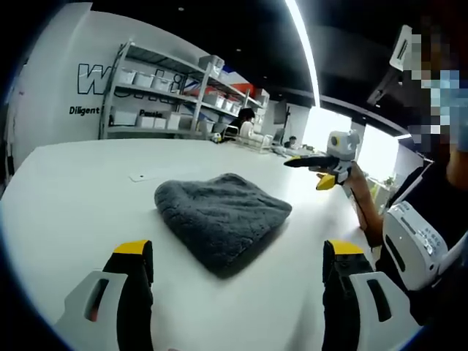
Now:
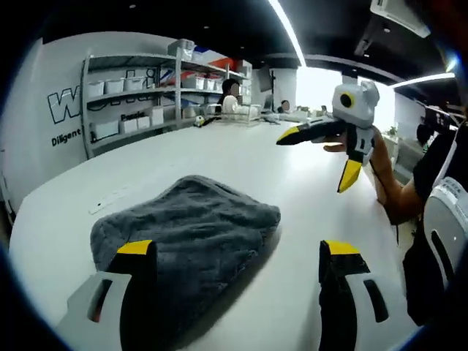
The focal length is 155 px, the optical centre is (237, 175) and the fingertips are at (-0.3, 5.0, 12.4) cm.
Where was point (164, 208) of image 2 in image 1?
[219, 187]
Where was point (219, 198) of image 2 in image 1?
[254, 191]
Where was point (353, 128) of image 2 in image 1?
[337, 161]
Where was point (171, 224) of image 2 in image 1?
[225, 197]
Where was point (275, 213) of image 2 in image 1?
[290, 205]
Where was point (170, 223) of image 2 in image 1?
[224, 196]
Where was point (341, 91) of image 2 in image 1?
[333, 133]
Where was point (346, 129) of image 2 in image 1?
[333, 163]
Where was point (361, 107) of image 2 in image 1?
[344, 145]
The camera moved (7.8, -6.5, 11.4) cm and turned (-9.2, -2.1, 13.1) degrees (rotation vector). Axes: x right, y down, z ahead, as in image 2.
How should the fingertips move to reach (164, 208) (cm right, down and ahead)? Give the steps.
Same point in image 1: (219, 187)
Lens distortion: too large to triangulate
Depth by eye ≈ 19.9 cm
Right of the camera ≈ -10.4 cm
Down from the camera ≈ 4.7 cm
From the fingertips = (right, down, depth) - fingertips = (-10.4, 4.7, 19.9) - (-0.3, 5.0, 12.4) = (-10.1, -0.3, 7.5) cm
Between the fingers? no
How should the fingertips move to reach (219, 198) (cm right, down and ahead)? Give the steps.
Same point in image 1: (254, 191)
Lens distortion: small
Corrected for the turn = (254, 191) rotated by (9.2, 2.1, -13.1) degrees = (260, 161)
Disparity in x = 260 - 219 = 41 px
Pixels from centre = 260 - 237 = 23 px
Depth = (focal length * move right - pixels from centre * move ahead) / disparity = (155 * 7.8 - 23 * 11.4) / 41 = (1209 - 262.2) / 41 = 946.8 / 41 = 23.1 cm
Right of the camera = (x - centre x) * depth / focal length = (219 - 237) * 23.1 / 155 = -2.7 cm
Down from the camera = (y - centre y) * depth / focal length = (198 - 175) * 23.1 / 155 = 3.4 cm
From the fingertips = (right, down, depth) - fingertips = (-2.7, 3.4, 23.1) - (-0.3, 5.0, 12.4) = (-2.4, -1.6, 10.7) cm
Between the fingers? no
